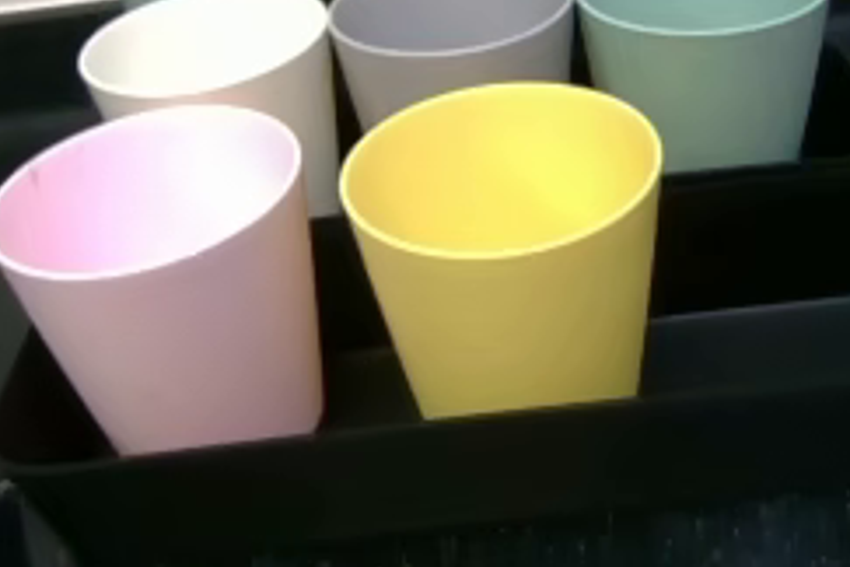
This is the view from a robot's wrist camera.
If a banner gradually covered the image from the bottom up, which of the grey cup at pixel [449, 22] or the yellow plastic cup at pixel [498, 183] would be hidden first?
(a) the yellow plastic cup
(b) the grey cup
a
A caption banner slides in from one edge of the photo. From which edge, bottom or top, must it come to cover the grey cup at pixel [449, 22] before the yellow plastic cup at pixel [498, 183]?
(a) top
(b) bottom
a
